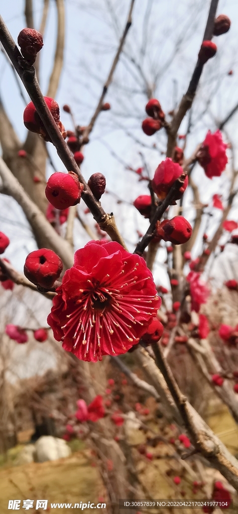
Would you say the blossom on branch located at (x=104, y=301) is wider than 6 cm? nope
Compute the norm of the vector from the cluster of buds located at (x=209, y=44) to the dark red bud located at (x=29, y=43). 8.9 cm
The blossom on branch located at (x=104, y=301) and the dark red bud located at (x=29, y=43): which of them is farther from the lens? the blossom on branch
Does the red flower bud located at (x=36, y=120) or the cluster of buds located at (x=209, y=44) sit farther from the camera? the cluster of buds
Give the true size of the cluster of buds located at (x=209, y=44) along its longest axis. 2.0 cm
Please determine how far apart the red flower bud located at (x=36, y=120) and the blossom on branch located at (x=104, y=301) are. 5.0 cm
